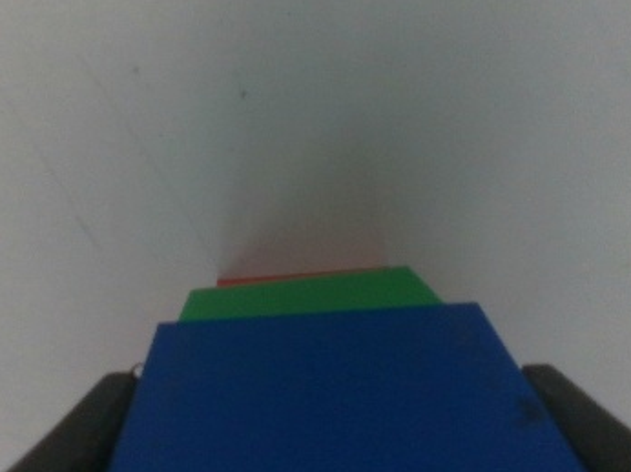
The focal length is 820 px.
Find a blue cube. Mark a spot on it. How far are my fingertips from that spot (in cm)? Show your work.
Where the fingertips would meet: pixel (339, 424), depth ≈ 11.9 cm
Blue cube: pixel (334, 430), depth ≈ 10.1 cm
Forward = object depth − fingertip depth = 10.1 − 11.9 = -1.8 cm
Right of the fingertips ≈ -0.1 cm
Down from the fingertips ≈ -0.4 cm
Straight-line distance = √(forward² + right² + down²) = √((-1.8)² + (-0.1)² + (-0.4)²) = 1.8 cm
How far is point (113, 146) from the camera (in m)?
0.230
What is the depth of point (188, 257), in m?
0.234
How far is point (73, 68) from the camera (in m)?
0.228
